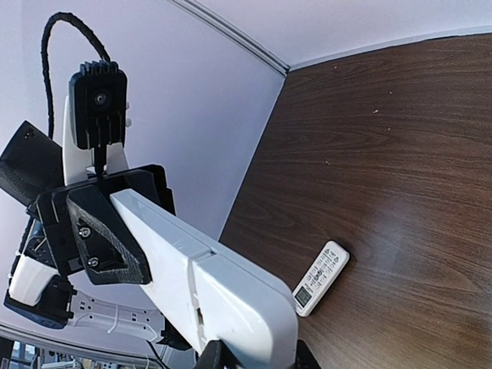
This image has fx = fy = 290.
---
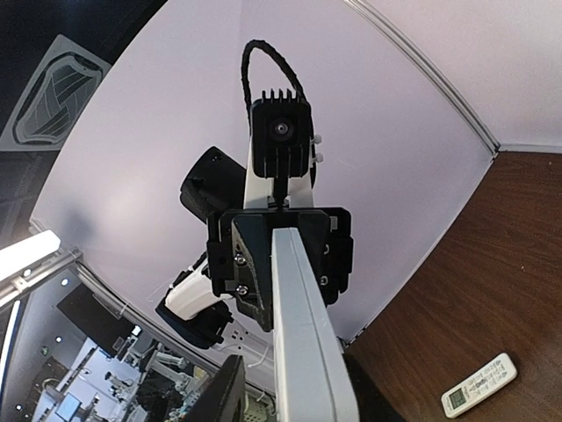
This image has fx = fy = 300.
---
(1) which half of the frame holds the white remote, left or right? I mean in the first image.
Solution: right
